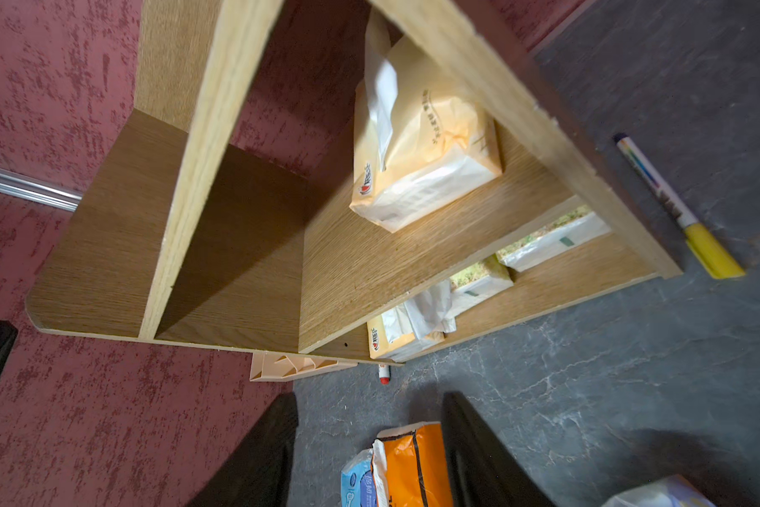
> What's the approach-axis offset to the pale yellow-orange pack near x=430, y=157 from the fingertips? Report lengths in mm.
107mm
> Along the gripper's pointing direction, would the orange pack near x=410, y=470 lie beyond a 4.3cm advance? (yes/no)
yes
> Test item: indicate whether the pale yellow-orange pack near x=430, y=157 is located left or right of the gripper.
right
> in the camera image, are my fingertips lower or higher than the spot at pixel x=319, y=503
higher
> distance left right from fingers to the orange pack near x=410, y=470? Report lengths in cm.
right by 4.4cm
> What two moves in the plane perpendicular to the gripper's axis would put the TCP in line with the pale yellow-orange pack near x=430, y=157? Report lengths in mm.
right by 37mm; up by 58mm
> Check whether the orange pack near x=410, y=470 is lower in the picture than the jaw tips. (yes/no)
yes
